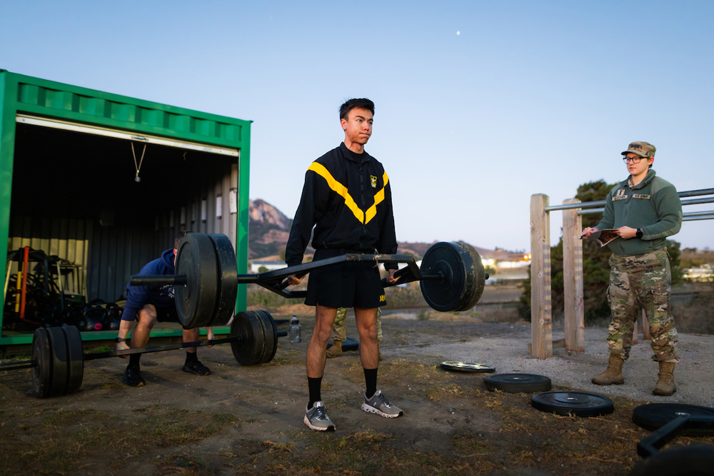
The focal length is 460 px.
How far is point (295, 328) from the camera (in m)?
5.881
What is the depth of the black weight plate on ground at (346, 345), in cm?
526.6
